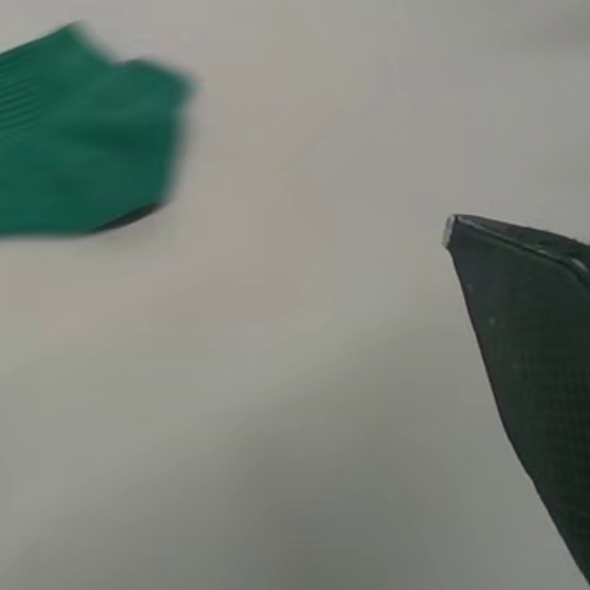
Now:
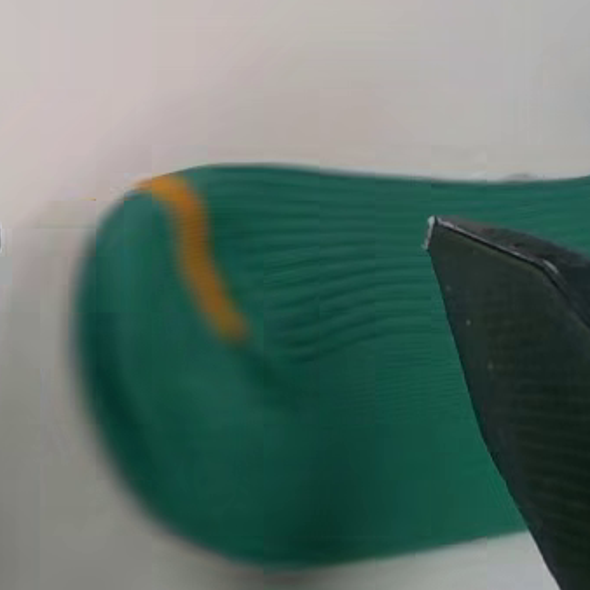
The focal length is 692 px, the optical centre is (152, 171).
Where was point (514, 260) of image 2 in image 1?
on the gripper
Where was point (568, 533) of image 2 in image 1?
on the gripper
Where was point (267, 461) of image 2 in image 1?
out of view
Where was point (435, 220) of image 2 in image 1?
on the gripper
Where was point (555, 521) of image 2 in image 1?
on the gripper
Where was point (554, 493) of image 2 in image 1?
on the gripper
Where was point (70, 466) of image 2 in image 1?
out of view
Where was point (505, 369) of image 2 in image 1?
on the gripper
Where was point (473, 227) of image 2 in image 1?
on the gripper
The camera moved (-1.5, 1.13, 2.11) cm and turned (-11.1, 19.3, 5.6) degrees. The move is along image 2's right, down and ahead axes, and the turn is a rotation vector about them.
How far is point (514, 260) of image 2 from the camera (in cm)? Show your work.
Match in image 1: it moves with the camera, so can't triangulate
Depth ≈ 7.8 cm
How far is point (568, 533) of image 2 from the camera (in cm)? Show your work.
Match in image 1: it moves with the camera, so can't triangulate
Depth ≈ 6.8 cm
